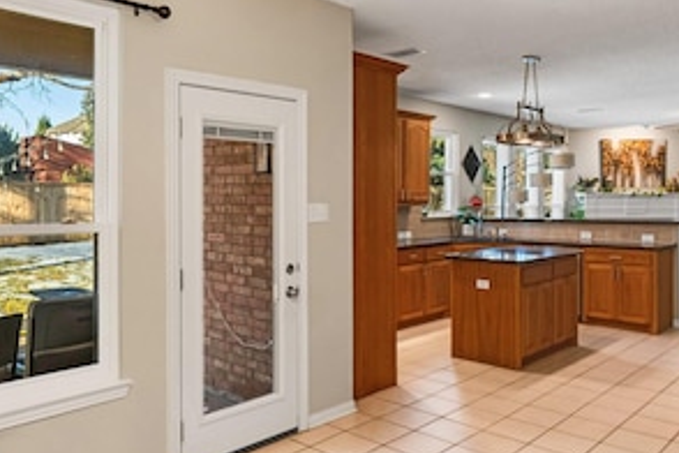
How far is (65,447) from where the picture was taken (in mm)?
2818

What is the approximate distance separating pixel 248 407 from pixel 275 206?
1.14 metres

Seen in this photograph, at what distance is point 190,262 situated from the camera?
326 centimetres

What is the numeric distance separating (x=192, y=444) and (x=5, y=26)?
2178mm

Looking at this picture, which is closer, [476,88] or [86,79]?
[86,79]

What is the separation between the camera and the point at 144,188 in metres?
3.05

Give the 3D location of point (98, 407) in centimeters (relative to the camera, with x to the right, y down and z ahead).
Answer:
(-110, 82, 292)

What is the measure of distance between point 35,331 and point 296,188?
1.61m

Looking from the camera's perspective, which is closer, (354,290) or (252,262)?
(252,262)

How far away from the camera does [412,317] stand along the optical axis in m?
7.01

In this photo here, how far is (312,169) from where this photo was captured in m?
3.88

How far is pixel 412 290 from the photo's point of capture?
703cm

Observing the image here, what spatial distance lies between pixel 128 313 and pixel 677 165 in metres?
9.93

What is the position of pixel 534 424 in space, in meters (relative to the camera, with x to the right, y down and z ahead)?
(1.23, 1.23, 3.99)

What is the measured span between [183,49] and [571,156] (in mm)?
8305

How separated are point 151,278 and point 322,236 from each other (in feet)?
3.94

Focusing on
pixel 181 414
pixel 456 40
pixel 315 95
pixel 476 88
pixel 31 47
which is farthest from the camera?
pixel 476 88

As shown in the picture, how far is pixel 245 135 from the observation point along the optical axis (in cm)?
353

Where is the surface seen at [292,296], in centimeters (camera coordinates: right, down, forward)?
(-28, 41, 376)

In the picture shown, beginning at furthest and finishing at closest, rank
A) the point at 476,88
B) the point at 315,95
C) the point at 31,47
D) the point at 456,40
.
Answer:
1. the point at 476,88
2. the point at 456,40
3. the point at 315,95
4. the point at 31,47

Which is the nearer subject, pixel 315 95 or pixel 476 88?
pixel 315 95

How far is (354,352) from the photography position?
4361 mm

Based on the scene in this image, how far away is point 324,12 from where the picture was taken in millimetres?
3913
